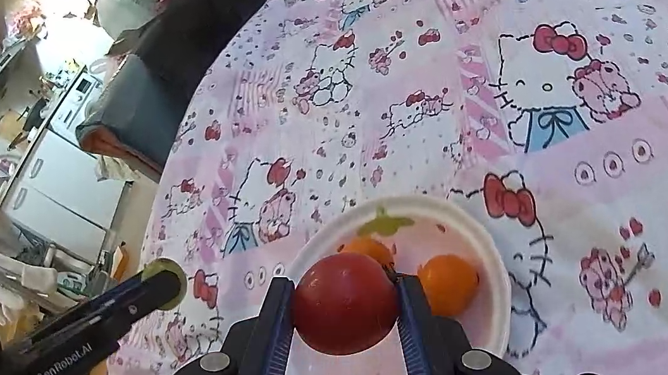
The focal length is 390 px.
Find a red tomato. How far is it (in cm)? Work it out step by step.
Pixel: (345, 306)
Edge pixels: (317, 261), (368, 347)
Size in pixels = sqrt((368 - 317)**2 + (347 - 261)**2) = 100 px
Physical size ~ 3.2 cm
Depth = focal length * physical size / size in pixels = 390 * 3.2 / 100 = 12.5 cm
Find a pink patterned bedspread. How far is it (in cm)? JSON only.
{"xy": [630, 36], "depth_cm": 23.6}
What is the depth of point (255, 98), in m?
0.544
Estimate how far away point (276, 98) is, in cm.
51.3
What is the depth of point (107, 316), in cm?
16.3
